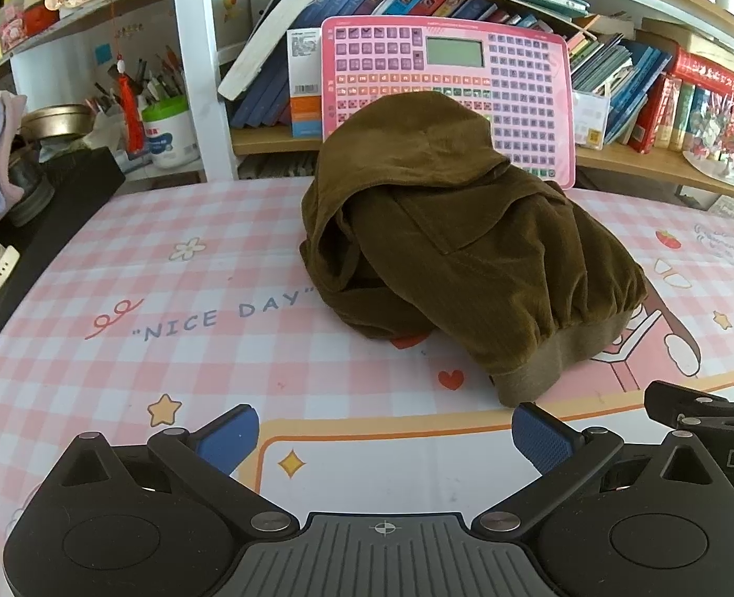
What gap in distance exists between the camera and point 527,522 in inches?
2.20

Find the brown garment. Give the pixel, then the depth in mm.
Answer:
(453, 243), 219 mm

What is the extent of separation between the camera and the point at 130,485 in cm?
6.2

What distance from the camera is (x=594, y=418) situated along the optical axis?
0.21 m

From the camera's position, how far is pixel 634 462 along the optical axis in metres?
0.07

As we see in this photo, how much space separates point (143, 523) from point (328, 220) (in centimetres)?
21.4

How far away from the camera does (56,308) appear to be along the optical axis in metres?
0.30

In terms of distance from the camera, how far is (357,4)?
15.46 inches

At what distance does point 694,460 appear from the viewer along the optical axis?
60mm

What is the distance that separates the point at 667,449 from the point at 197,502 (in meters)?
0.10

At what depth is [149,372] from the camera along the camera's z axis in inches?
9.63

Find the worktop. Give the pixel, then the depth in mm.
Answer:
[228,276], 321 mm

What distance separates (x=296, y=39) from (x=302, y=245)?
0.841 ft

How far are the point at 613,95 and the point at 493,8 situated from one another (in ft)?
0.72

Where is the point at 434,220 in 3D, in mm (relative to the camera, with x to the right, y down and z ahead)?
(40, -47, 230)

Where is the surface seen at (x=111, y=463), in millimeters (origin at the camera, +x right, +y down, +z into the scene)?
(-58, 36, 68)

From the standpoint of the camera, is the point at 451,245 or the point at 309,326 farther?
the point at 309,326

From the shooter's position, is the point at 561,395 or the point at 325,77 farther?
the point at 325,77

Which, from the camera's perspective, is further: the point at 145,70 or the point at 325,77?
the point at 145,70

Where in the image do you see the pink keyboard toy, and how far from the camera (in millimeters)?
(517, 91), 397 millimeters
